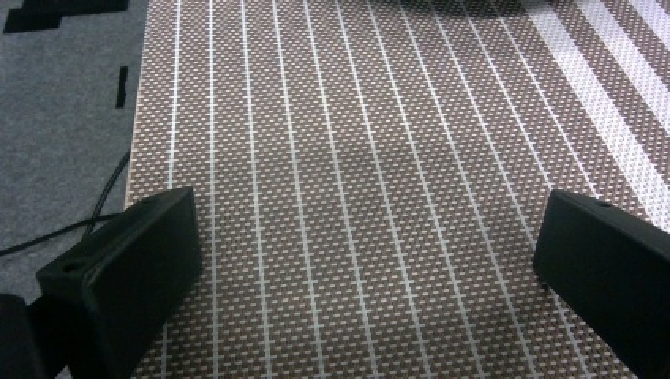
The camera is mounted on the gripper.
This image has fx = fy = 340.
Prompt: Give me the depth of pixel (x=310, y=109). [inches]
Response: About 4.7 inches

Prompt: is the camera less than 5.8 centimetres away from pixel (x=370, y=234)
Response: No

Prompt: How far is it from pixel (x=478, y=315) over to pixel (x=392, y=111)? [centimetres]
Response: About 6.9 centimetres

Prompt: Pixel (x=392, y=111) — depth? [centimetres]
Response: About 11.8 centimetres

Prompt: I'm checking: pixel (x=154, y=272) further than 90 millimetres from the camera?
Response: No

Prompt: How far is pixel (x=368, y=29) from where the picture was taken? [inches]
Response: About 5.3 inches

